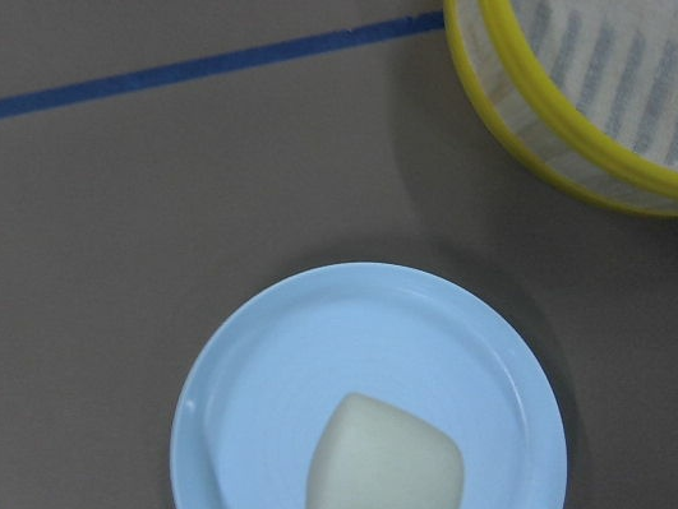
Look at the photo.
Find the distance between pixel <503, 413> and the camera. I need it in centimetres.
29.8cm

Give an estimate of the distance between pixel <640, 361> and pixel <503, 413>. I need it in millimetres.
77mm

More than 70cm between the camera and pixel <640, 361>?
No

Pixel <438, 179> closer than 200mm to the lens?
No

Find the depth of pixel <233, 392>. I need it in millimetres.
296mm

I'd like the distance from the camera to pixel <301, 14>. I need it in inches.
11.9in

